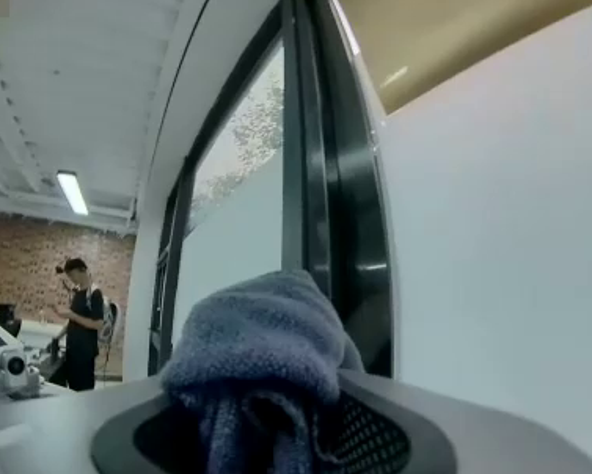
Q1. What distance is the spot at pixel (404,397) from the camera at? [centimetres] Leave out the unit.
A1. 6.9

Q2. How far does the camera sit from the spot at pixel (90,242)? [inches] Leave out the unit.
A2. 115.6

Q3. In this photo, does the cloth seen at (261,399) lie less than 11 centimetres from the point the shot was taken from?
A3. Yes.

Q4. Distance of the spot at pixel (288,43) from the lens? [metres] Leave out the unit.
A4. 0.655

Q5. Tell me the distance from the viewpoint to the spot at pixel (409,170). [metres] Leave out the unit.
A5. 0.328

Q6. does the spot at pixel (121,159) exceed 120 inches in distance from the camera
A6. No.

